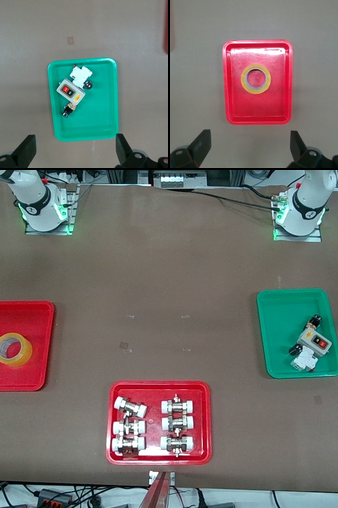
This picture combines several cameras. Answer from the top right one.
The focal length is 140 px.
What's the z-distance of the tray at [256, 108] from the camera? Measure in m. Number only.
0.569

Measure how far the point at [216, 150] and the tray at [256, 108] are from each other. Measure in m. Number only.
0.265

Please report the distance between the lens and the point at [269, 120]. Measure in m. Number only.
0.550

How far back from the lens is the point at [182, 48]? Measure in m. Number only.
0.553

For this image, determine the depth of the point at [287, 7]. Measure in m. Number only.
0.505

